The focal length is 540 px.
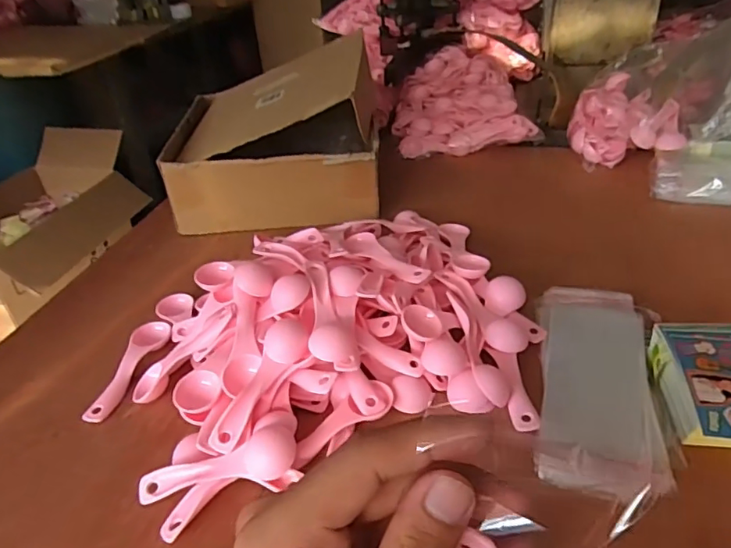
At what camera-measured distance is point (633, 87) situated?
874mm

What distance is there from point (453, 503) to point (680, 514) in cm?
27.0

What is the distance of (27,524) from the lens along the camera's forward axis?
38.8 centimetres

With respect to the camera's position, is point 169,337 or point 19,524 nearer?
point 19,524

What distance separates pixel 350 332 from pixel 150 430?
18.7 centimetres

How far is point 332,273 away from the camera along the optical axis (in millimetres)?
487

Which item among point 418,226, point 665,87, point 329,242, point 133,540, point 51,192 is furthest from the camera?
point 51,192

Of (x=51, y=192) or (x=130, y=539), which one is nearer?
(x=130, y=539)

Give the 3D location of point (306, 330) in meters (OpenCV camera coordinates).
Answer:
(-0.048, 0.046, 0.444)

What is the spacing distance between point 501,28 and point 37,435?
1134 mm

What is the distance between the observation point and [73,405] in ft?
1.588

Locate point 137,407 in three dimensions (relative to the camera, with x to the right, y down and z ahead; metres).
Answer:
(-0.201, 0.118, 0.478)

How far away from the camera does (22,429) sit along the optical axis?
1.533 feet

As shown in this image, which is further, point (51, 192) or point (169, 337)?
point (51, 192)

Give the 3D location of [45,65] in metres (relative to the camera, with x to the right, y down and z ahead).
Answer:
(-1.254, -0.819, 2.132)

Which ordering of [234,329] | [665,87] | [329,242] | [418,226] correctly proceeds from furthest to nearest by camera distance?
[665,87], [418,226], [329,242], [234,329]

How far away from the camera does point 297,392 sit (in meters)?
0.451

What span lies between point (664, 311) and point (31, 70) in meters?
2.366

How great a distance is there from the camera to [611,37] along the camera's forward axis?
1.052 m

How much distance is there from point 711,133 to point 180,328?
0.685m

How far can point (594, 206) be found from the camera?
28.59 inches

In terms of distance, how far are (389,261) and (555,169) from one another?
0.405 meters

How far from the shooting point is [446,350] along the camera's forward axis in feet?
1.532
